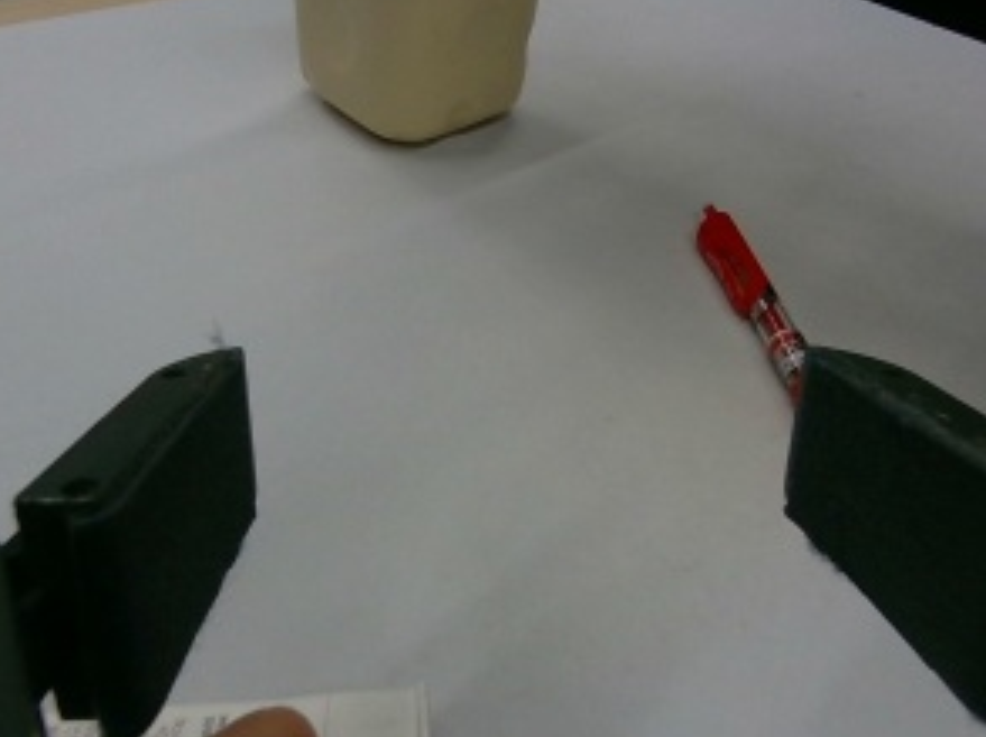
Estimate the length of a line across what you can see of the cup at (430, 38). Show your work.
Physical size ~ 9.8 cm
Edge pixels: (297, 38), (526, 38)
Size in pixels = 526 - 297 = 229 px
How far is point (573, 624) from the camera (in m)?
0.169
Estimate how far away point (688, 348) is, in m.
0.242
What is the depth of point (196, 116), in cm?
32.1
